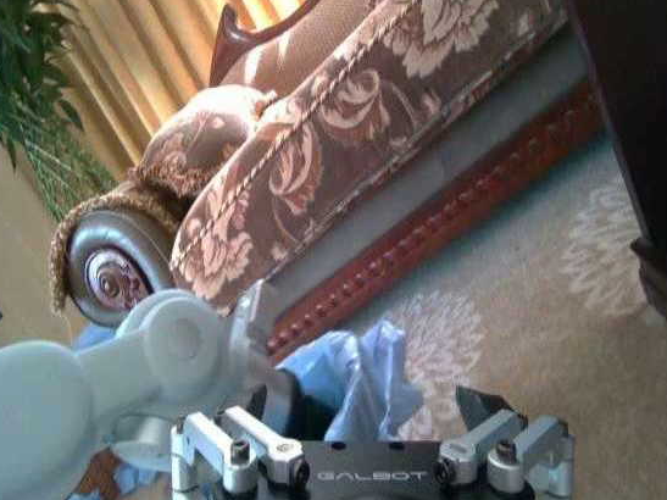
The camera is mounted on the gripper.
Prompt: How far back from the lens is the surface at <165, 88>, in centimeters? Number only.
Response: 254.4

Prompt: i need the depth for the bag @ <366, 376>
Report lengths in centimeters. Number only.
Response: 37.4

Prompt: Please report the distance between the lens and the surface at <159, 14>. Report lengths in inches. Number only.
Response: 94.2

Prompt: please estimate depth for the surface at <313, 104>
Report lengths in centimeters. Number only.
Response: 81.5

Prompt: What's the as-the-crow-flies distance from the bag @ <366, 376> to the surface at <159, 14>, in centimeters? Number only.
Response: 255.3

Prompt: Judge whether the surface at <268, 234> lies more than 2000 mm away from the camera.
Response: No

